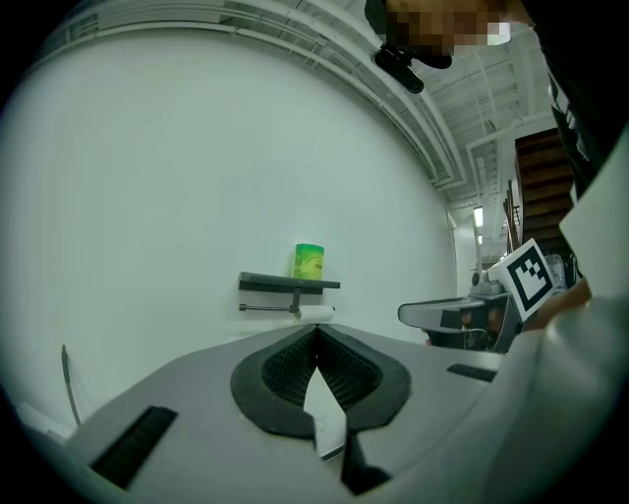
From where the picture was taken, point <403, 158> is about 1.216 metres away.
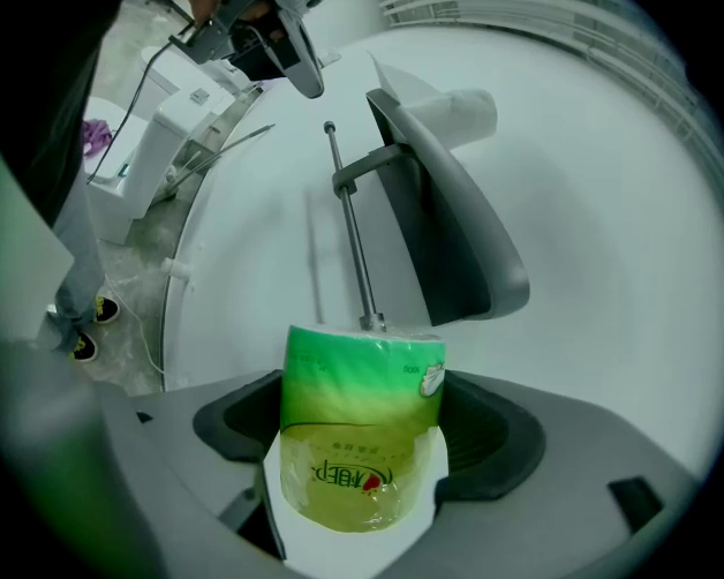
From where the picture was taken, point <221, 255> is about 0.362 metres away.
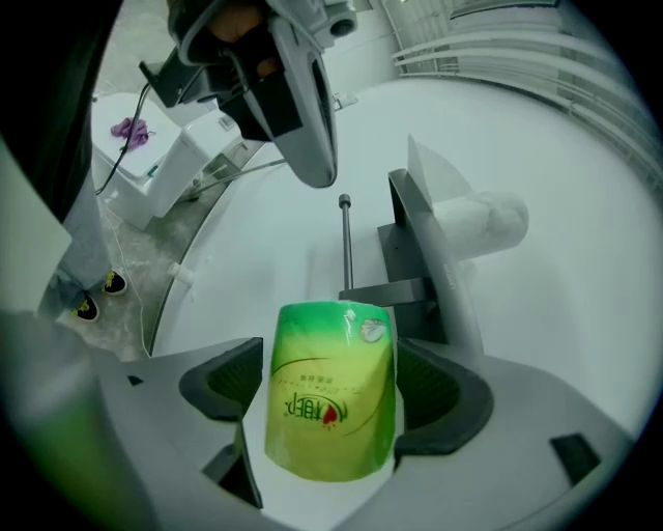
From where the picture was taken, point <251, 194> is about 0.642 metres away.
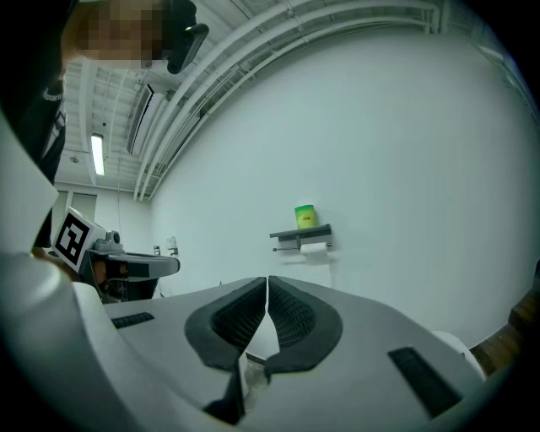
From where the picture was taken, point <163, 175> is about 1.985 metres away.
